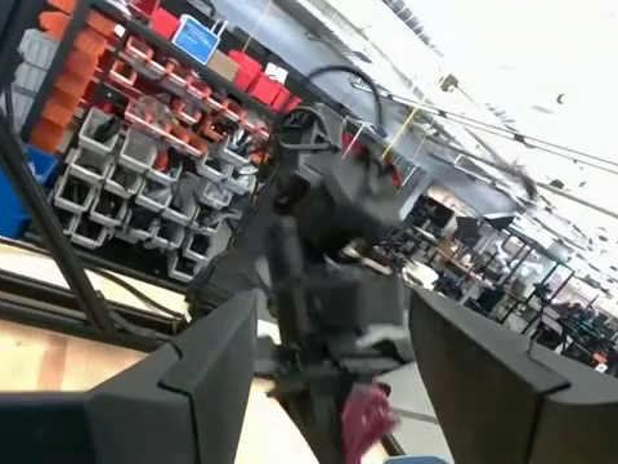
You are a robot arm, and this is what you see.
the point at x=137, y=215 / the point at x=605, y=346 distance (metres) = 4.81
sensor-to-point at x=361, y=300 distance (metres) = 0.30
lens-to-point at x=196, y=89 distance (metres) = 1.93
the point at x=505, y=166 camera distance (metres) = 5.22
